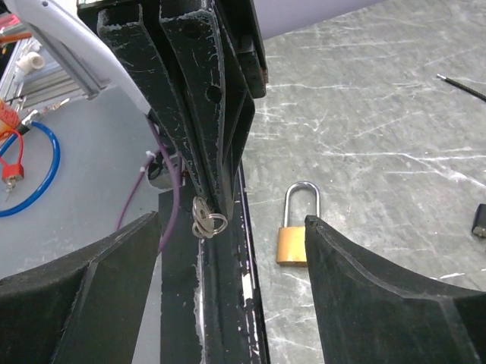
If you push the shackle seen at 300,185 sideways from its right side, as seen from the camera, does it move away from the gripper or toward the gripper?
toward the gripper

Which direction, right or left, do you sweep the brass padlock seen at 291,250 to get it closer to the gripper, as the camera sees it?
left

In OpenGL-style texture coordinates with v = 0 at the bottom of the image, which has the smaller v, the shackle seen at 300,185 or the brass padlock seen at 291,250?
the brass padlock

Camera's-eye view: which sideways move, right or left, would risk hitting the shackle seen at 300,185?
right

